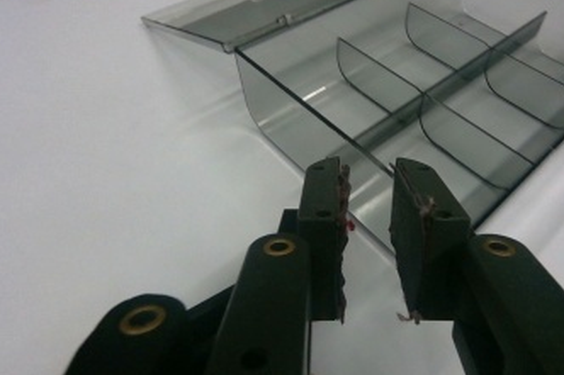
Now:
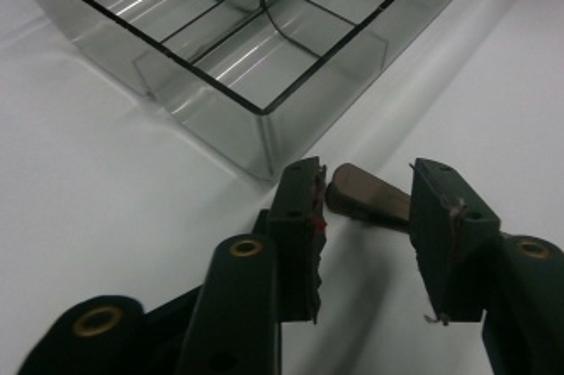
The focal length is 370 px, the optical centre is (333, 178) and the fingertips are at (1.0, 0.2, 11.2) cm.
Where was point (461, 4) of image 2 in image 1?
out of view
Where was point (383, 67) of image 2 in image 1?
[524, 178]
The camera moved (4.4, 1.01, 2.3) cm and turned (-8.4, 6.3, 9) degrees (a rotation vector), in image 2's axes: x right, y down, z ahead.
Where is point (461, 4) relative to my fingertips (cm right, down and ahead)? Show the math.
Match in image 1: out of view, so can't triangulate
Estimated depth ~ 18.4 cm
Right of the camera ~ 6.4 cm
Down from the camera ~ -8.8 cm
Offset = (right, down, depth) - fingertips = (6.4, -8.8, 18.4) - (1.0, 0.2, 11.2) = (5.4, -9.0, 7.2) cm
Between the fingers? no
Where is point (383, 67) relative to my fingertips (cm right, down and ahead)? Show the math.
Match in image 1: (524, 178)
Lens distortion: small
Without the rotation = (524, 178) rotated by (8.4, -6.3, -9) degrees = (471, 99)
Disparity in x = 471 - 383 = 88 px
Pixels from centre = 471 - 333 = 138 px
Depth = (focal length * move right - pixels from centre * move ahead) / disparity = (370 * 4.4 - 138 * 2.3) / 88 = (1628 - 317.4) / 88 = 1310.6 / 88 = 14.9 cm
Right of the camera = (x - centre x) * depth / focal length = (383 - 333) * 14.9 / 370 = 2.0 cm
Down from the camera = (y - centre y) * depth / focal length = (67 - 178) * 14.9 / 370 = -4.5 cm
Offset = (right, down, depth) - fingertips = (2.0, -4.5, 14.9) - (1.0, 0.2, 11.2) = (1.0, -4.7, 3.7) cm
Between the fingers? no
